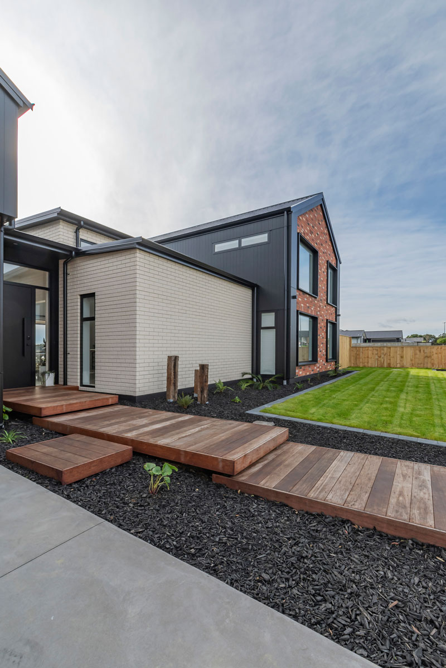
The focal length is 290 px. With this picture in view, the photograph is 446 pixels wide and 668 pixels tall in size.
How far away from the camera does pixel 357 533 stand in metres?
2.04

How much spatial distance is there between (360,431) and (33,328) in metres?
7.10

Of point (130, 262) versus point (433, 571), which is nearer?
point (433, 571)

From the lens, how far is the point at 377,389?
8828 mm

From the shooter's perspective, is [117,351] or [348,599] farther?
[117,351]

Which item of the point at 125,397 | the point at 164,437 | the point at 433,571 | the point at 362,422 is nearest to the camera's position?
the point at 433,571

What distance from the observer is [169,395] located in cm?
617

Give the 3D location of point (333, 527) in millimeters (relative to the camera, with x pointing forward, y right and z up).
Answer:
(2086, 787, -1381)

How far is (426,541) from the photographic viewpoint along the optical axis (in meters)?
1.92

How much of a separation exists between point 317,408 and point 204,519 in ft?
14.5

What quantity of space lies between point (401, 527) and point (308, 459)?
1.18 metres

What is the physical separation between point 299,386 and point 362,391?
179cm

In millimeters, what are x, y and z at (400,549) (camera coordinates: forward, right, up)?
(1882, 1135, -1385)

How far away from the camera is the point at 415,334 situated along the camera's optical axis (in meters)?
78.6

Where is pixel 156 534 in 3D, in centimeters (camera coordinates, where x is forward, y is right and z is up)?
(202, -45, -138)

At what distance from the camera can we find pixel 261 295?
10.5 meters

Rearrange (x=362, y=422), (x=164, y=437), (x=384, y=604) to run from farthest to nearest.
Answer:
(x=362, y=422)
(x=164, y=437)
(x=384, y=604)

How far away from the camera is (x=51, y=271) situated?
7141mm

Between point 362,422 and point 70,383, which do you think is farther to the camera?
point 70,383

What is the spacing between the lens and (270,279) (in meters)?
10.3

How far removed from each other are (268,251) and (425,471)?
8545 mm

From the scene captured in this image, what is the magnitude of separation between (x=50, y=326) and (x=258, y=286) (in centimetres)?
658

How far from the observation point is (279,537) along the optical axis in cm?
198
